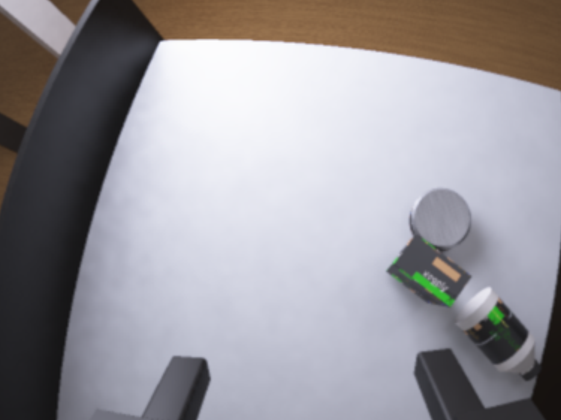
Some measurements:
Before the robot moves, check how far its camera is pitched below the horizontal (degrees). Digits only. 71
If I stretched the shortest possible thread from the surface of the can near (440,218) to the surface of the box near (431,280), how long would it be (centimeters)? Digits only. 2
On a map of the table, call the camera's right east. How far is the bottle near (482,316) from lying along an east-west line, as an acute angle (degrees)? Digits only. 49
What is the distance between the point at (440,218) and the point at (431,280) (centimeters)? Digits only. 14
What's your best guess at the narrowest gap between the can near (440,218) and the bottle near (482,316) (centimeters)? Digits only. 7
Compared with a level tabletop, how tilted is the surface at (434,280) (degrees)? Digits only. 0
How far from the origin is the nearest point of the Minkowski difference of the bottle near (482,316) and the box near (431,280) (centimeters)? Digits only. 4
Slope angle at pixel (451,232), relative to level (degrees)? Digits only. 0
